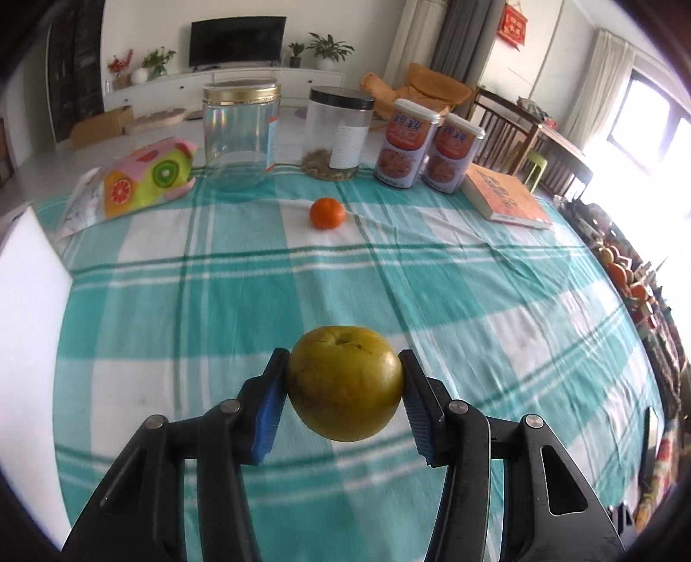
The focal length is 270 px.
Input: How much is the width of the tangerine seen at (328, 212)?
a) 9.9 centimetres b) 3.7 centimetres c) 6.0 centimetres d) 2.2 centimetres
Output: b
Input: Which of the green fruit seen at (345, 382) and the book seen at (503, 197) is at the greater distance from the camera?
a) the green fruit b) the book
Output: b
